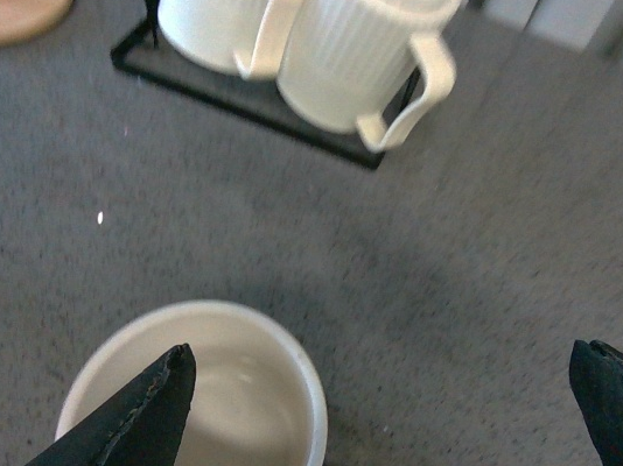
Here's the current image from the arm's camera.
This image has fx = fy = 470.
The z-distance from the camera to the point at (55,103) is 14.2 in.
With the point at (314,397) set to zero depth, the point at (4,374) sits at 3.0 in.
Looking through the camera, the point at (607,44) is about 18.6 in away.
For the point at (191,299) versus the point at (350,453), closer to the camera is the point at (350,453).
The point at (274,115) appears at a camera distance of 14.5 in.
